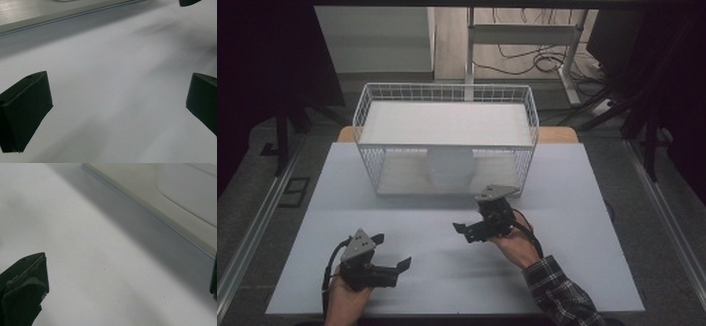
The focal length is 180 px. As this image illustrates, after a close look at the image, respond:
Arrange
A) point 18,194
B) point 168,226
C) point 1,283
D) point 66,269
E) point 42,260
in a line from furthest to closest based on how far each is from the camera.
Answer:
1. point 18,194
2. point 168,226
3. point 66,269
4. point 42,260
5. point 1,283

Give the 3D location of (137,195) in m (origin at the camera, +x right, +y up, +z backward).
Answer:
(0.036, 0.060, -0.225)

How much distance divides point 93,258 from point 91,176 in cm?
15.6

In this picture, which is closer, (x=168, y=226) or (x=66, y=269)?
(x=66, y=269)

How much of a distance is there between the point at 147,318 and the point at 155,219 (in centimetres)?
11.9

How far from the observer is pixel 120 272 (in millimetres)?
182

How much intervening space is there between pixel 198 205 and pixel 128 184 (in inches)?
3.86

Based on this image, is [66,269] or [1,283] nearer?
[1,283]

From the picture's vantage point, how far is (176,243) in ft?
0.640

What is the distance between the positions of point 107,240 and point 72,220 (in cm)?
5.8

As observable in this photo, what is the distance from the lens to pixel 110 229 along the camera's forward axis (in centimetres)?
21.8

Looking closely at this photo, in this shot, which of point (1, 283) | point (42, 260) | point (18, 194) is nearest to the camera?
point (1, 283)

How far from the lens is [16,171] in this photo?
320mm

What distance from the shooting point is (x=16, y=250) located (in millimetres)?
212

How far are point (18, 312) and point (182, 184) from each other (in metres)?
0.180

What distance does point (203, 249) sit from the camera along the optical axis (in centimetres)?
18.2

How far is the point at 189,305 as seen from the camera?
0.507ft

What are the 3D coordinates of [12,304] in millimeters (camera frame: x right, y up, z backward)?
(-33, -20, -62)

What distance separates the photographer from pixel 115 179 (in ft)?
0.819

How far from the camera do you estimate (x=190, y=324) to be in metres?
0.145

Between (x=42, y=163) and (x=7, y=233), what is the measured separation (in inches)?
6.48

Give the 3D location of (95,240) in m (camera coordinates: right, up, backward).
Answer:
(-0.015, 0.005, -0.210)

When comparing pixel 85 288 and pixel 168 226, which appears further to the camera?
pixel 168 226
